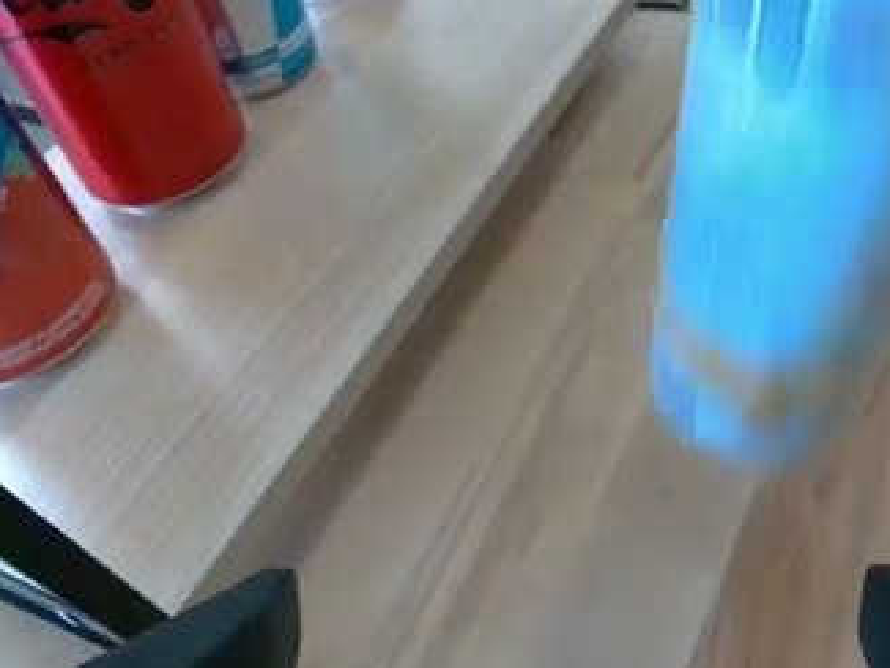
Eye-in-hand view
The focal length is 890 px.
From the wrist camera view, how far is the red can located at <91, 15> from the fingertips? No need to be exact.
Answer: Something like 26 cm.
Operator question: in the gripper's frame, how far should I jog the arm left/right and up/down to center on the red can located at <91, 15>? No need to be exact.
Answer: Move 14 cm left and 9 cm up.
